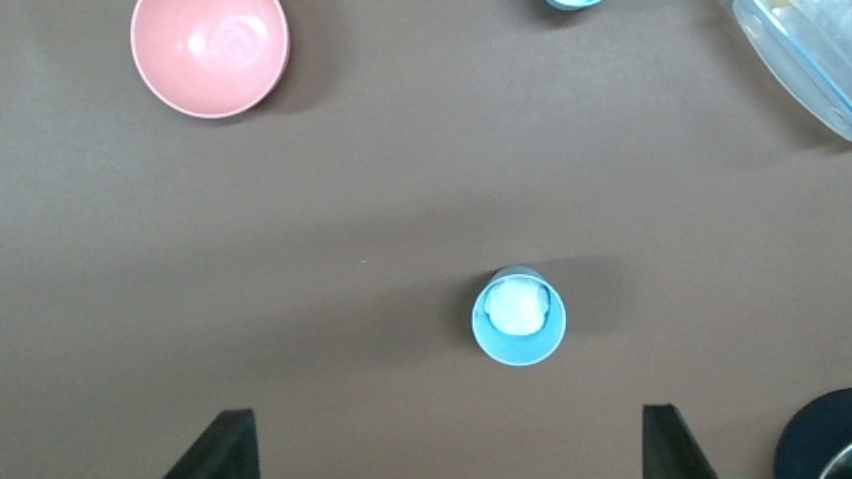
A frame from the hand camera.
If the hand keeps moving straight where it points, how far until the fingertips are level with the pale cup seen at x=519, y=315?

Approx. 41 centimeters.

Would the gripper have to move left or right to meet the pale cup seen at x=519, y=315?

Right, judging by the image.

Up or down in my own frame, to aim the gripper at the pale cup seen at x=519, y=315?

Move the gripper down.

